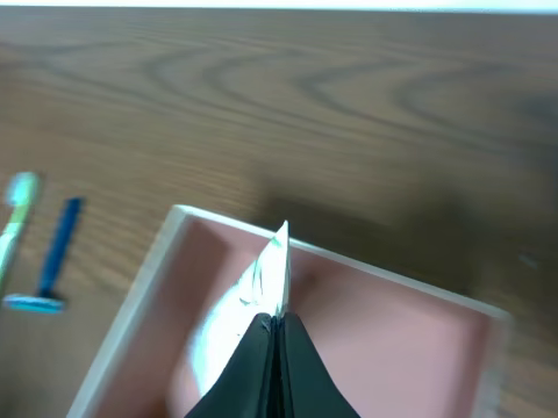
- From the camera's point of view, is the spot at column 486, row 382 or the spot at column 77, row 172 farther away?
A) the spot at column 77, row 172 B) the spot at column 486, row 382
- A
- what is distance of the spot at column 398, row 231 to the camera
A) 197 millimeters B) 293 millimeters C) 648 millimeters D) 436 millimeters
- B
- What's the camera's distance to the spot at column 84, row 66?
A) 811 millimeters B) 478 millimeters C) 1378 millimeters
- B
- Estimate how far from the lens the spot at column 413, row 88 is.
A) 340 millimeters B) 211 millimeters
- A
- Is the spot at column 463, row 230 in excess of 100 millimeters from the lens?
A) Yes B) No
- A
- Estimate the camera's range to the spot at column 473, row 254.
A) 938 millimeters B) 621 millimeters C) 412 millimeters D) 273 millimeters
- D
- What's the spatial distance between the spot at column 463, row 230 and the spot at column 77, row 172?
A) 190 millimeters B) 543 millimeters C) 383 millimeters D) 270 millimeters
- C
